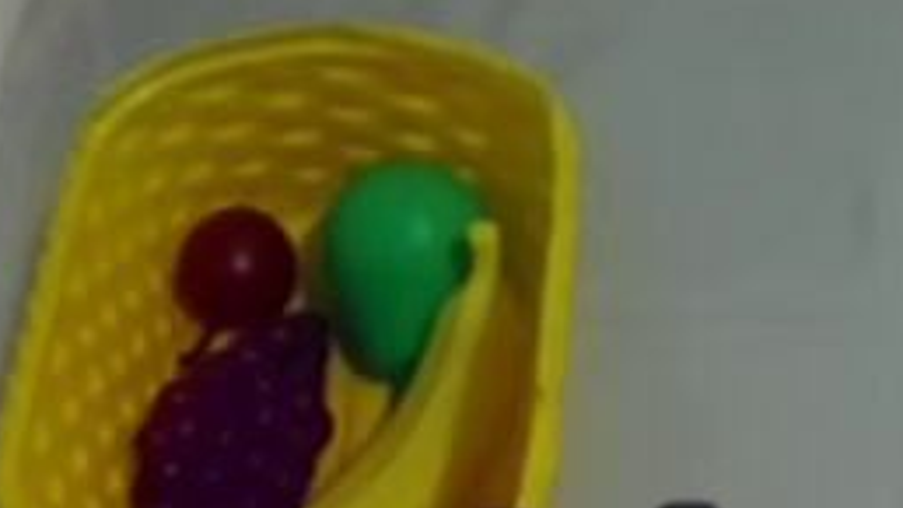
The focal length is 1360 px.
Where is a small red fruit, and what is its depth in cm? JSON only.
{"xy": [236, 257], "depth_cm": 52.7}
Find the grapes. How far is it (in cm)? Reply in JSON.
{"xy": [229, 464], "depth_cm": 46.9}
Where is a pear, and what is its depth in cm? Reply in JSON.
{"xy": [393, 257], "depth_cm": 50.5}
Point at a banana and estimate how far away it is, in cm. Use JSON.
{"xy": [386, 464], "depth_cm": 47.2}
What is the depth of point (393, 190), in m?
0.514
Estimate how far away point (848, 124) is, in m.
0.602
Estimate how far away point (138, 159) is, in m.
0.510
